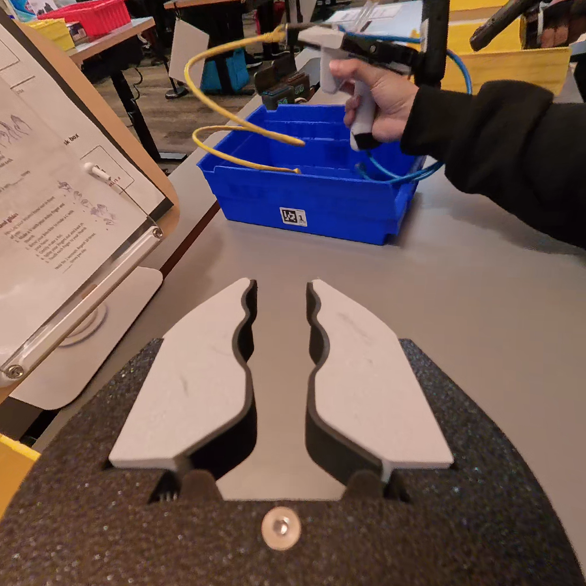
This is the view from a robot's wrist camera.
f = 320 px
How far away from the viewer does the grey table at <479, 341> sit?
33.7 centimeters
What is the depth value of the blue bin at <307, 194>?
43.0 centimeters
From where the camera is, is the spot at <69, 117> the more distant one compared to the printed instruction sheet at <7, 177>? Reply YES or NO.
YES
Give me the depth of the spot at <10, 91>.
29.4 centimeters
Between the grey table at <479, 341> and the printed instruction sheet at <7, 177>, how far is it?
48.0 centimeters
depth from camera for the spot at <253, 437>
7.6 centimeters
